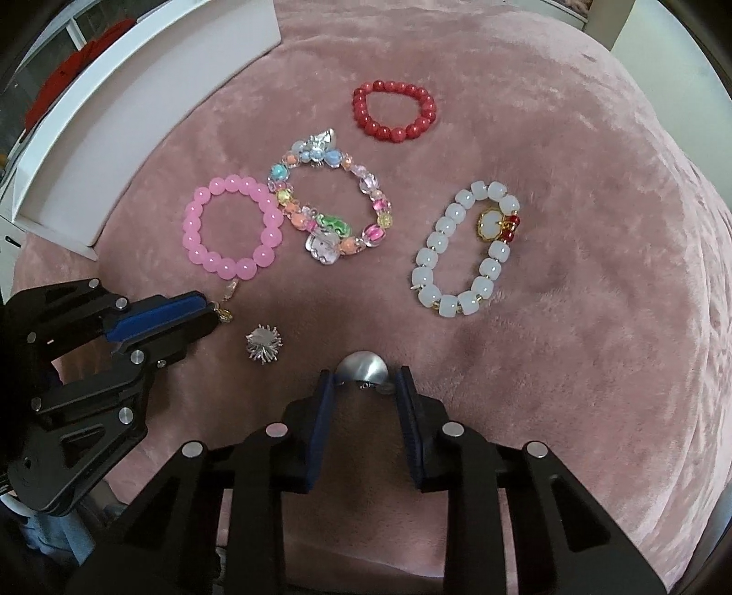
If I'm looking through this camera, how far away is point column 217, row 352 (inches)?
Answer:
5.2 in.
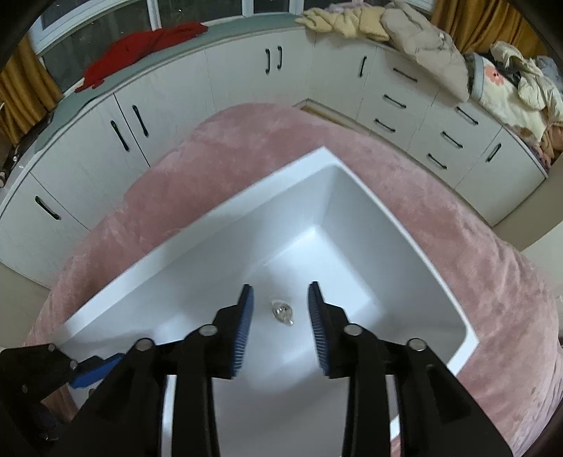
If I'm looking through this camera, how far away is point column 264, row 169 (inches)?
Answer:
9.5 in.
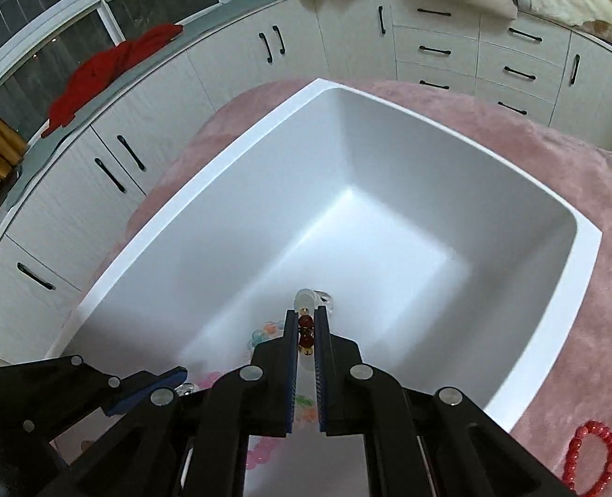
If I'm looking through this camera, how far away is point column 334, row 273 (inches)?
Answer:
8.2 in.
